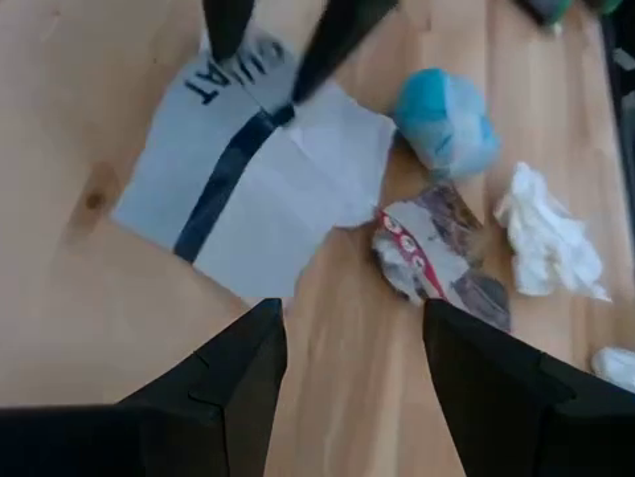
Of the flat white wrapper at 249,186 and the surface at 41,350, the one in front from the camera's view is the surface at 41,350.
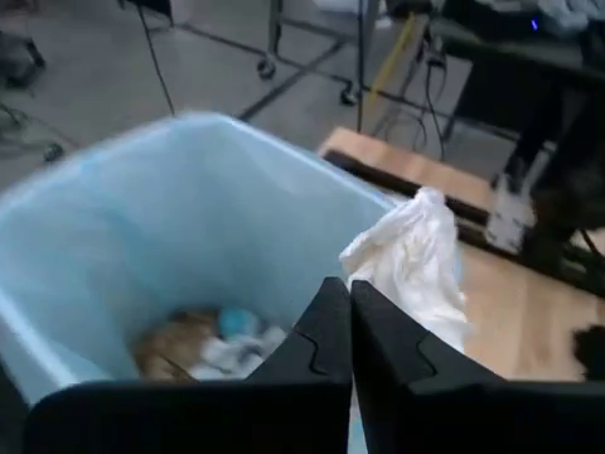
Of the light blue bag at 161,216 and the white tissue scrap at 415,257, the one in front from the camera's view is the white tissue scrap.
